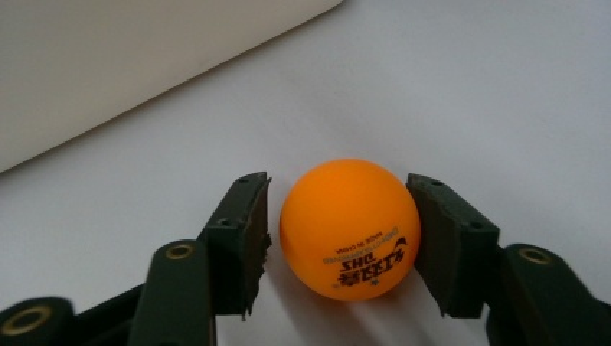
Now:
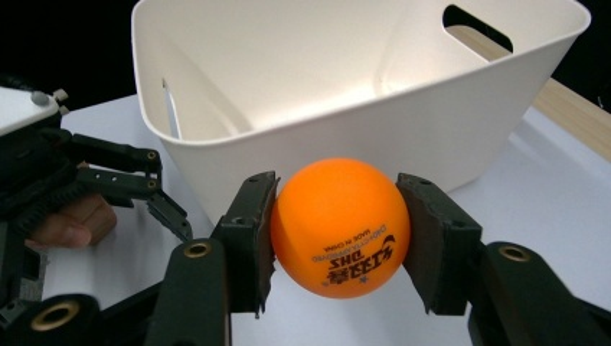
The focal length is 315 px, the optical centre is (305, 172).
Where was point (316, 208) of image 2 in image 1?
moved
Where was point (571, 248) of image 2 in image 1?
[499, 64]
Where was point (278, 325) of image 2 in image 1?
out of view
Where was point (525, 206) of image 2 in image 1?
[427, 25]
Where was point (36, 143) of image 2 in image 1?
moved
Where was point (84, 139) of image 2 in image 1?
moved
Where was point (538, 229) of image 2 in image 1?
[450, 50]
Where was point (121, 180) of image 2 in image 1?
moved
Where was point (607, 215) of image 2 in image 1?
[539, 14]
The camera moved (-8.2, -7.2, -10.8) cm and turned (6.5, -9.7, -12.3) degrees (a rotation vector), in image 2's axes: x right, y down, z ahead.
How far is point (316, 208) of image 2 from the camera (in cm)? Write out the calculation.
In image 1: it moved, so can't triangulate
Depth by eye ≈ 7.1 cm
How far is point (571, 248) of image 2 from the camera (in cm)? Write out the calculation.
In image 1: (499, 64)
Lens distortion: small
Without the rotation = (499, 64) rotated by (-6.5, 9.7, 12.3) degrees = (593, 145)
Shift in y = 145 - 248 = -103 px
Pixels from centre = 145 - 172 = -27 px
Depth = (focal length · move down - pixels from centre · move ahead) / shift = (315 · (-7.2) - (-27) · (-10.8)) / (-103) = (-2268 - 291.6) / (-103) = -2559.6 / (-103) = 24.9 cm
